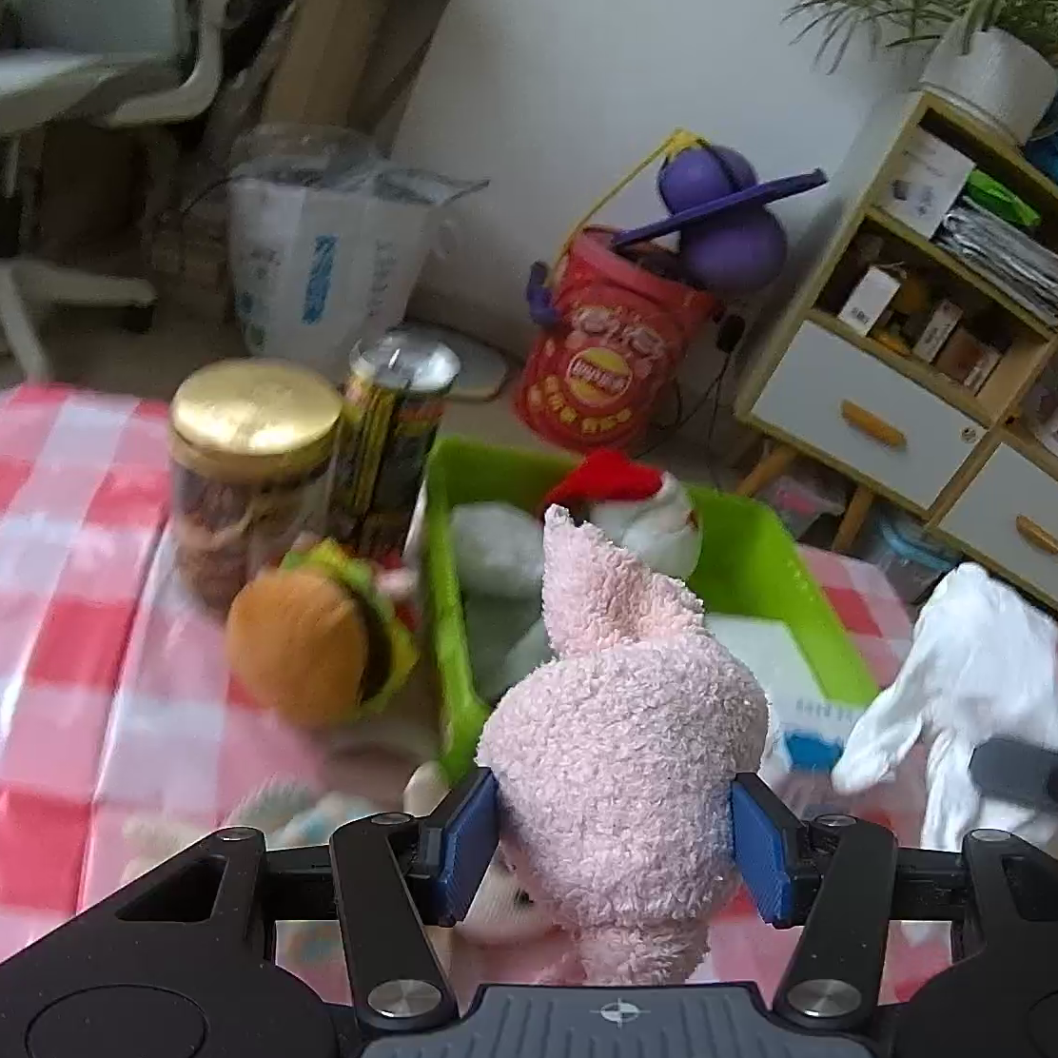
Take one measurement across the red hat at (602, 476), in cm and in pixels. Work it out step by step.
Physical size ≈ 6.0 cm
Opposite edges: (558, 482), (659, 470)
Apparent size = √((659 - 558)² + (482 - 470)²) = 102 px
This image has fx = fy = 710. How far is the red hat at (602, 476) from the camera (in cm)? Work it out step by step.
Depth = focal length · physical size / apparent size = 710 · 6.0 / 102 = 41.8 cm
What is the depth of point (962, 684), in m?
0.20
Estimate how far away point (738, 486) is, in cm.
128.7
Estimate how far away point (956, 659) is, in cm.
20.1
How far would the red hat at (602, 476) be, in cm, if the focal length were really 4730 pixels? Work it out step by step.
Depth = focal length · physical size / apparent size = 4730 · 6.0 / 102 = 278.2 cm
